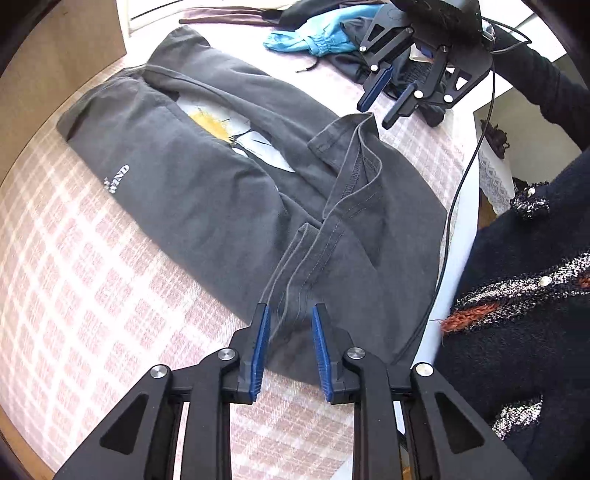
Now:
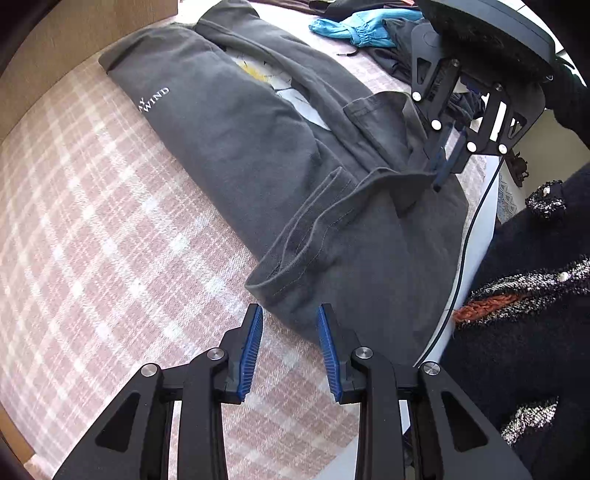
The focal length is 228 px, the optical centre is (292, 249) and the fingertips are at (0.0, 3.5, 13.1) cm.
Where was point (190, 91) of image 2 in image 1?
[150, 166]
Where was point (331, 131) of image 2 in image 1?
[297, 173]
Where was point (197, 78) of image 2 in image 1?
[153, 149]
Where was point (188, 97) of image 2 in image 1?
[150, 175]
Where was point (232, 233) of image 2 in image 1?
[219, 303]
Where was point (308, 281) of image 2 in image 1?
[291, 340]
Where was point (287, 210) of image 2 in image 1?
[263, 274]
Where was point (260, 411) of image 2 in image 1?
[272, 437]
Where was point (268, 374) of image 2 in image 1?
[273, 409]
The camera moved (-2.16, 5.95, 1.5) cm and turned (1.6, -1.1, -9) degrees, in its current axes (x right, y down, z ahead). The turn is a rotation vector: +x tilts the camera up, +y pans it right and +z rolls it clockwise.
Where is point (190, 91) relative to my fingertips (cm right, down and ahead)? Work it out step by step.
In image 1: (150, 166)
Lens distortion: too large to triangulate
Depth by eye ≈ 15.8 cm
Right of the camera ≈ -9.6 cm
Down from the camera ≈ -14.9 cm
From the fingertips = (right, down, depth) - fingertips = (-9.6, -14.9, 15.8) - (0.0, 3.5, 13.1) = (-9.6, -18.4, 2.7) cm
Between the fingers? no
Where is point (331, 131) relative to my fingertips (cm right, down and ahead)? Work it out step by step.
In image 1: (297, 173)
Lens distortion: too large to triangulate
Depth by eye ≈ 21.4 cm
Right of the camera ≈ 4.1 cm
Down from the camera ≈ -12.4 cm
From the fingertips = (right, down, depth) - fingertips = (4.1, -12.4, 21.4) - (0.0, 3.5, 13.1) = (4.1, -15.9, 8.3) cm
Between the fingers? no
